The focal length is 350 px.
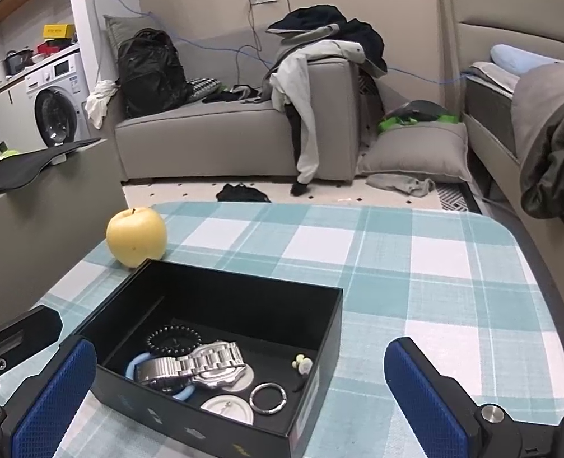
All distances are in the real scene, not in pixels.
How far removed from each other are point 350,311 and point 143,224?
0.247 m

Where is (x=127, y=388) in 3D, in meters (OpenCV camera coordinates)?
(-0.093, 0.099, 0.181)

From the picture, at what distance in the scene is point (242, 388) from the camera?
24.5 cm

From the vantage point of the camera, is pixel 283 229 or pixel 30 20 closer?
pixel 283 229

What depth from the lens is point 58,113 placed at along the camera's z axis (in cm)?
188.0

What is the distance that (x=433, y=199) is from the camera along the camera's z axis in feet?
4.097

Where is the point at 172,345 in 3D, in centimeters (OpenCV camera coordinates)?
(-9.7, 10.5, 28.6)

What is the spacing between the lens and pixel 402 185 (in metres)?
1.314

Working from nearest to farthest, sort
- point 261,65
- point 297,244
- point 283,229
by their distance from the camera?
point 297,244 → point 283,229 → point 261,65

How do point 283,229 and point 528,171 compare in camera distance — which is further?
point 528,171

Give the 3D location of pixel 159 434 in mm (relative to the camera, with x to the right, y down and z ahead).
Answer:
(-87, 153, 211)

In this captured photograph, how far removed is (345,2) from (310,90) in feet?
2.821

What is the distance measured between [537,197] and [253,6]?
1.812m

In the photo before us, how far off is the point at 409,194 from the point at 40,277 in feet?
4.112

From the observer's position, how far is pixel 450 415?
6.9cm

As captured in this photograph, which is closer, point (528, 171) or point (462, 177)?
point (528, 171)

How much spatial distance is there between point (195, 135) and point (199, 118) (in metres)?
0.083

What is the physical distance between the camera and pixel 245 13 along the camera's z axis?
1745 mm

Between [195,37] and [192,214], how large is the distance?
1.731 m

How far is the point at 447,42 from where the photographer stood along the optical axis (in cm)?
145.9

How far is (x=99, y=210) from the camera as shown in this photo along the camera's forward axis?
1.703 feet

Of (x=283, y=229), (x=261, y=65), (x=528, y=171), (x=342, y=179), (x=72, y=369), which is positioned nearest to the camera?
(x=72, y=369)

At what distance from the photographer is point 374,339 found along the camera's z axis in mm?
282
